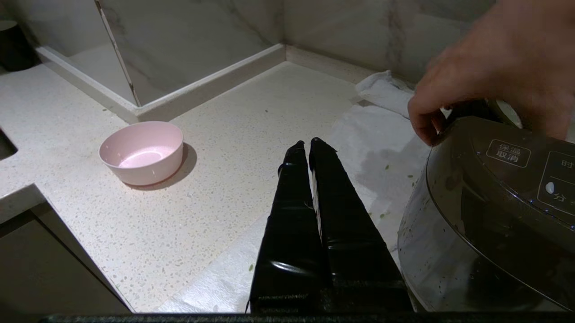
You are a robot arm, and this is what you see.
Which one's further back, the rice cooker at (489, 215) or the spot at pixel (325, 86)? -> the spot at pixel (325, 86)
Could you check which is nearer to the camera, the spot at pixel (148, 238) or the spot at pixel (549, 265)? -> the spot at pixel (549, 265)
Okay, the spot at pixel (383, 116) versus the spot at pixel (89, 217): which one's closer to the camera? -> the spot at pixel (89, 217)
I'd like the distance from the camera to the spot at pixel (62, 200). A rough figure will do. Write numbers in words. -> forty-one centimetres
